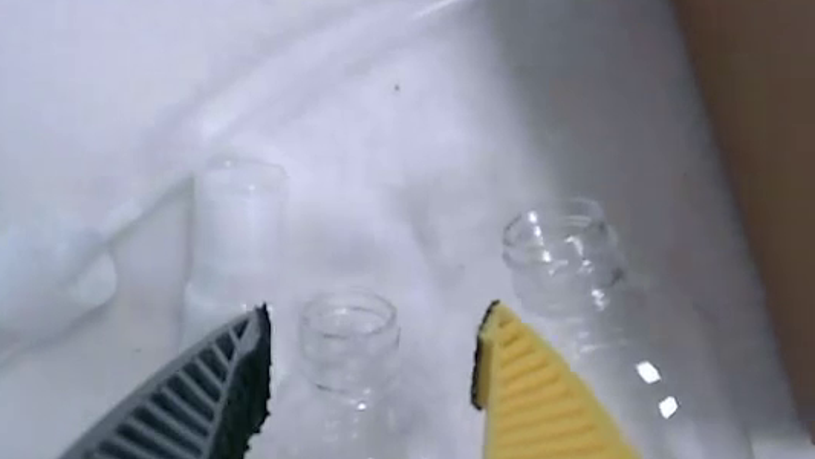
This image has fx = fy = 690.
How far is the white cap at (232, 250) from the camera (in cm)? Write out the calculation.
Actual size ≈ 1.9 cm
Edge pixels: (191, 247), (281, 255)
Size in the image = √((281 − 191)² + (255 − 247)²) = 90 px
Distance = focal length × actual size / size in the image = 690 × 1.9 / 90 = 14.6 cm
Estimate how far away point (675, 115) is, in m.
0.14
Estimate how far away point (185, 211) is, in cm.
14.6
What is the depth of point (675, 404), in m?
0.16
